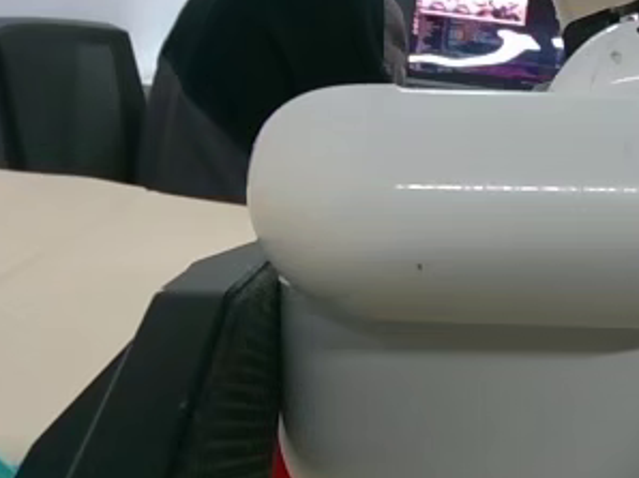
Distance between pixel (455, 468) and the white case located at (517, 309) please
Answer in m. Just the number.
Answer:
0.020
Please give distance of pixel (384, 382) from pixel (95, 397). Answer in m. Just the number.
Answer:
0.027
How far apart are pixel (558, 217) and pixel (335, 322) in real space, point to point, in m? Just the number.
Answer:
0.025
